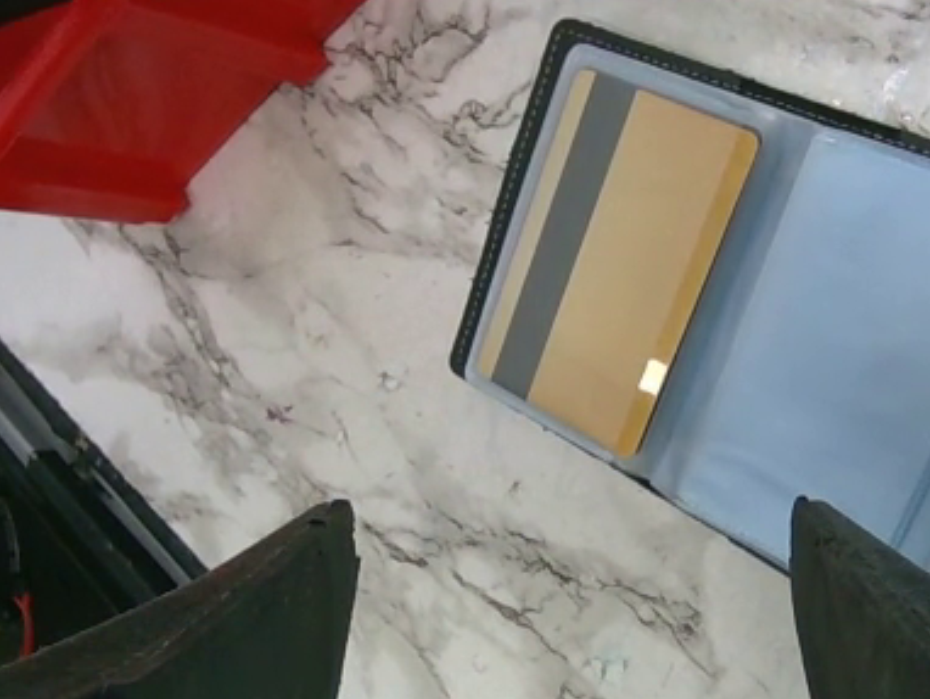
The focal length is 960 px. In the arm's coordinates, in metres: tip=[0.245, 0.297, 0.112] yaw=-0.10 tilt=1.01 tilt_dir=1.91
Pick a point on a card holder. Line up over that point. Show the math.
Card holder: pixel (763, 295)
Going straight down, the gripper lands at: (792, 481)
Gap right in the image ≈ -0.005 m
Gap up in the image ≈ 0.044 m
Image right, in the arm's axes = (cos(yaw), sin(yaw)) = (cos(-0.10), sin(-0.10)) = (0.995, -0.100)
Image up, in the arm's axes = (-sin(yaw), cos(yaw)) = (0.100, 0.995)
Move = gap right × image right + gap up × image up = -0.005 × (0.995, -0.100) + 0.044 × (0.100, 0.995) = (-0.001, 0.044) m
New position = tip + move = (0.245, 0.297) + (-0.001, 0.044) = (0.244, 0.341) m
Distance to move = √((-0.001)² + 0.044²) = 0.044 m
Lined up to begin with (within 0.02 m)? 0.044 ≥ 0.02, so no
